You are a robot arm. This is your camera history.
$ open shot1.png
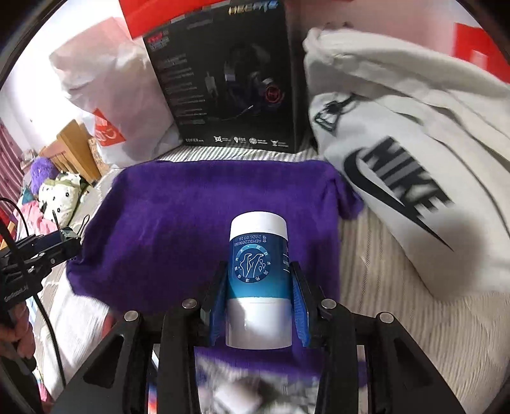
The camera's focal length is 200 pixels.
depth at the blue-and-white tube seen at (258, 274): 88 millimetres
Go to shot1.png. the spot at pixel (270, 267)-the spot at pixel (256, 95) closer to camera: the spot at pixel (270, 267)
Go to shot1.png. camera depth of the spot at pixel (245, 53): 170 millimetres
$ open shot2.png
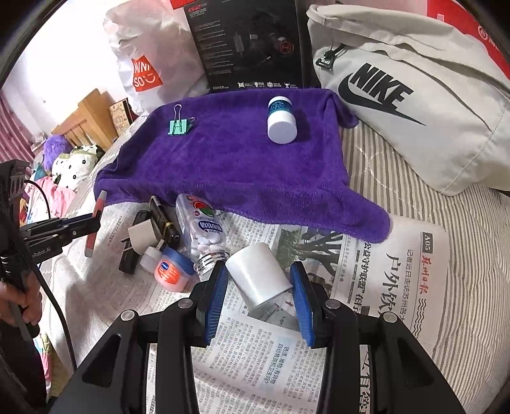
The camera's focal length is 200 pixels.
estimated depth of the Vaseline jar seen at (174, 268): 155 millimetres
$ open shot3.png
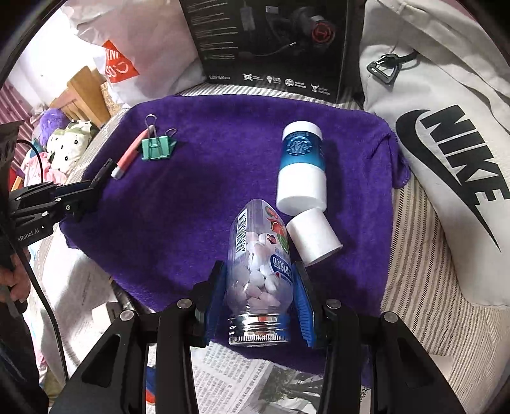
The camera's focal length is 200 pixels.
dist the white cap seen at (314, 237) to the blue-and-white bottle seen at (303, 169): 47 millimetres
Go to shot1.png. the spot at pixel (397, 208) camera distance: 148 millimetres
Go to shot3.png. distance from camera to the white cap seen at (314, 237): 116 millimetres
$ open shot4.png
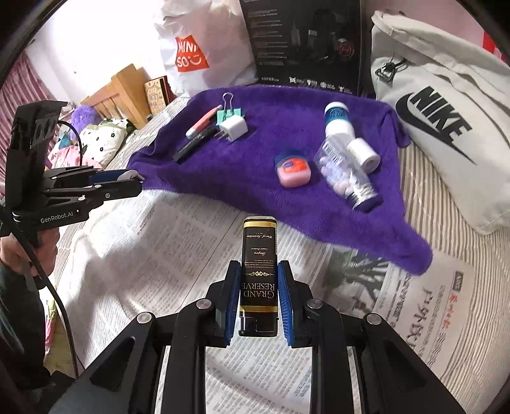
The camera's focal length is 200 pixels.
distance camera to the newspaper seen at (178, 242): 202 millimetres
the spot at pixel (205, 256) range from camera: 188 millimetres
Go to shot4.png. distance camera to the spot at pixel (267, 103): 285 millimetres
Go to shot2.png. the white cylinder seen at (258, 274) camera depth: 101 millimetres
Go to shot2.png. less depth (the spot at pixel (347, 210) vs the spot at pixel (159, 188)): the spot at pixel (347, 210)
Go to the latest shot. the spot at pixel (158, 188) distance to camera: 246 millimetres
